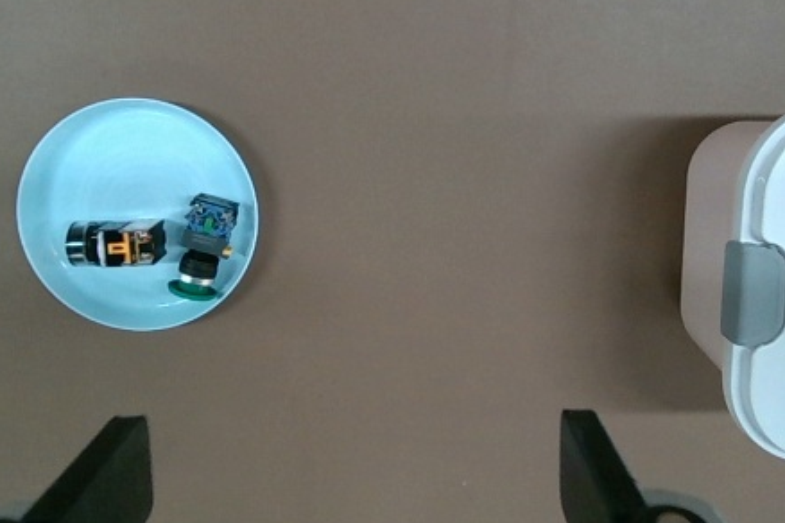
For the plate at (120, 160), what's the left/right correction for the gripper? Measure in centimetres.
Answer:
21.4 centimetres left
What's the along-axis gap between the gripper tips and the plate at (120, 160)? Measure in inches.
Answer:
15.2 inches
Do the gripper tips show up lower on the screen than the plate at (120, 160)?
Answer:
yes
